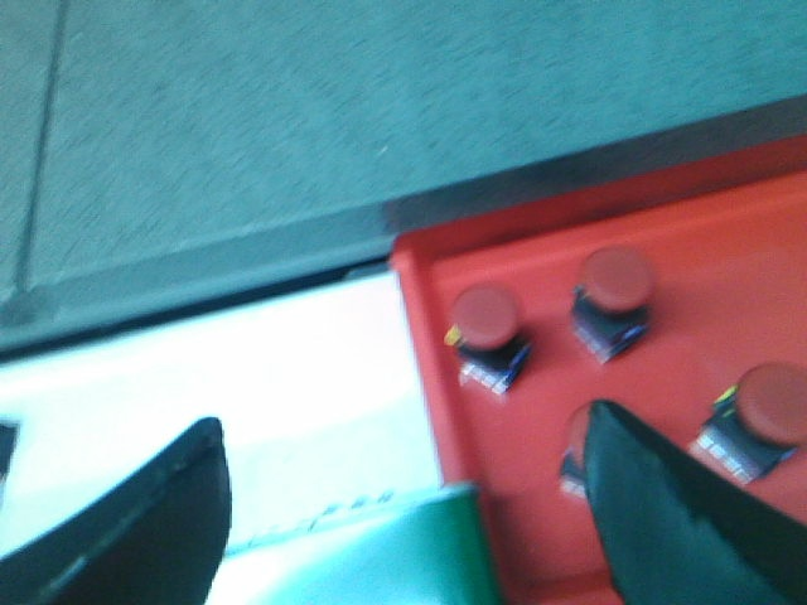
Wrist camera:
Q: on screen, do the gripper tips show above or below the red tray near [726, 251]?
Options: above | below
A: below
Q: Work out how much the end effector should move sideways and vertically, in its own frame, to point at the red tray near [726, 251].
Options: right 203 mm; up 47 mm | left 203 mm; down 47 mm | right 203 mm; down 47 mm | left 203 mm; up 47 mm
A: right 203 mm; down 47 mm
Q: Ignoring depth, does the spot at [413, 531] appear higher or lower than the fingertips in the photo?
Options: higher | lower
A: lower
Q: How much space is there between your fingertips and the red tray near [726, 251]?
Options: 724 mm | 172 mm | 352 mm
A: 352 mm
